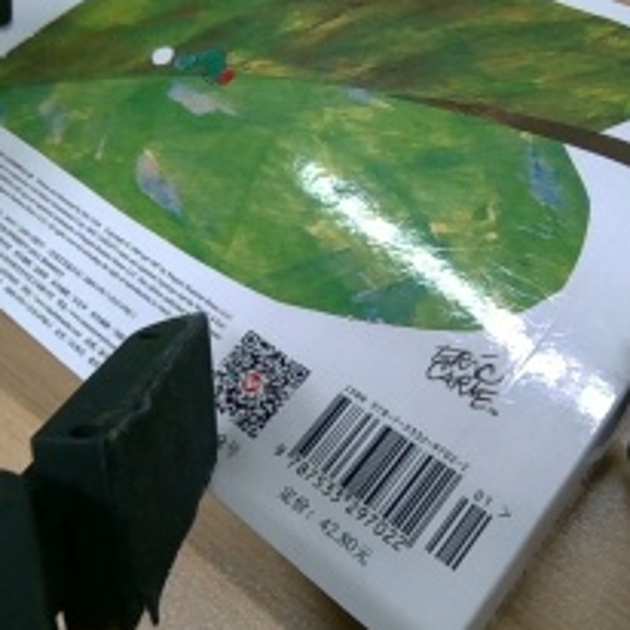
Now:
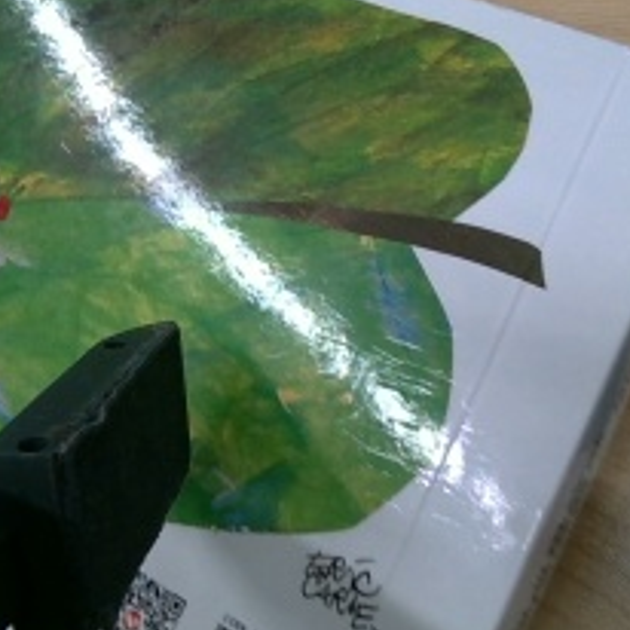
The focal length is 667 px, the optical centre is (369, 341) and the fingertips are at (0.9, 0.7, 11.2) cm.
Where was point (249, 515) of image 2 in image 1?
[385, 310]
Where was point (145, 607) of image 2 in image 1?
[267, 372]
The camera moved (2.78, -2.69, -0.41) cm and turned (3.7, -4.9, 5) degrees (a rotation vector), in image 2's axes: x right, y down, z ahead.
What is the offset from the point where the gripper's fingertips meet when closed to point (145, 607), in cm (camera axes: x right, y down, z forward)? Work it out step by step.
Match in image 1: (267, 372)
Lens distortion: small
With the camera's turn undone = (267, 372) rotated by (-3.7, 4.9, -5) degrees = (329, 421)
Parallax in y = 421 − 607 = -186 px
Pixels from centre = 421 − 341 = 80 px
Depth = (focal length × move down − pixels from centre × move ahead) / parallax = (667 × (-2.69) − 80 × (-0.41)) / (-186) = (-1794.23 − (-32.8)) / (-186) = -1761.43 / (-186) = 9.5 cm
Right of the camera = (x − centre x) × depth / focal length = (145 − 369) × 9.5 / 667 = -3.2 cm
Down from the camera = (y − centre y) × depth / focal length = (607 − 341) × 9.5 / 667 = 3.8 cm
Offset = (right, down, depth) − fingertips = (-3.2, 3.8, 9.5) − (0.9, 0.7, 11.2) = (-4.1, 3.1, -1.7) cm
Between the fingers? no
